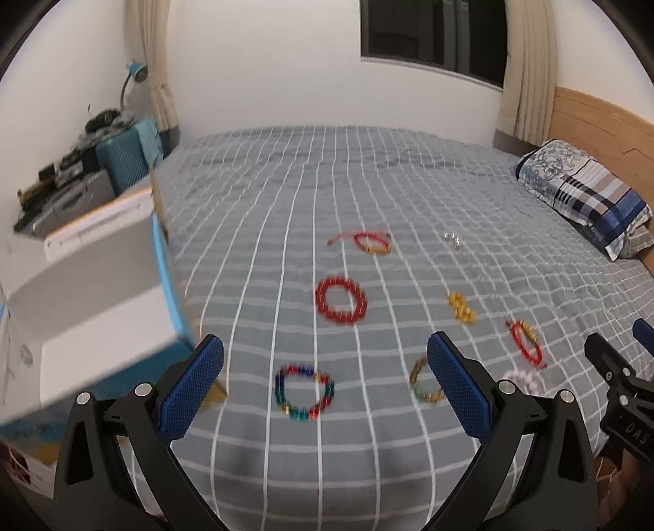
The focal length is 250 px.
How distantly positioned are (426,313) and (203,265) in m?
0.348

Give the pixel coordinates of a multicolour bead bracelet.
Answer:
(304,392)

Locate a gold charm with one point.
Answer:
[526,339]

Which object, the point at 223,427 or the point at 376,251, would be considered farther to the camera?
the point at 376,251

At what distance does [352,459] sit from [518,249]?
522 mm

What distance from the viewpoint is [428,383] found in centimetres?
23.5

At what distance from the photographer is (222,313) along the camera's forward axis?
30.3 cm

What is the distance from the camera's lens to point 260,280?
357 mm

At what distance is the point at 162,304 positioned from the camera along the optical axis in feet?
1.017

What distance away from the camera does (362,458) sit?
17.4 cm

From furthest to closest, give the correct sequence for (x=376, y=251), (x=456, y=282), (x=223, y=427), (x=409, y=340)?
(x=376, y=251)
(x=456, y=282)
(x=409, y=340)
(x=223, y=427)

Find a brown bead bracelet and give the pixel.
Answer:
(422, 381)

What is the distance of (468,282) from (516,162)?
1073 mm

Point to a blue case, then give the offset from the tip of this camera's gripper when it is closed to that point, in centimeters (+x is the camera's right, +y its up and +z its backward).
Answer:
[123, 159], offset (-85.2, 49.3, -59.6)

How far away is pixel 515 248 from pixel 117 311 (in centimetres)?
76.6

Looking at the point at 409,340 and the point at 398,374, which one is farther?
the point at 409,340

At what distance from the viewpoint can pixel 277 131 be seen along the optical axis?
104.3 cm

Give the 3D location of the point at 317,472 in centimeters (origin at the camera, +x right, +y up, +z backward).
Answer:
(-0.7, -17.7, -16.5)

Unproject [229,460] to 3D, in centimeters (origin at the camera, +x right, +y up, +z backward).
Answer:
(-8.6, -17.4, -16.5)

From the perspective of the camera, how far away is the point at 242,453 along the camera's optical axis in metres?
0.173

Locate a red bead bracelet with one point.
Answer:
(341, 300)

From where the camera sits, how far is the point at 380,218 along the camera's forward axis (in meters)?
0.518
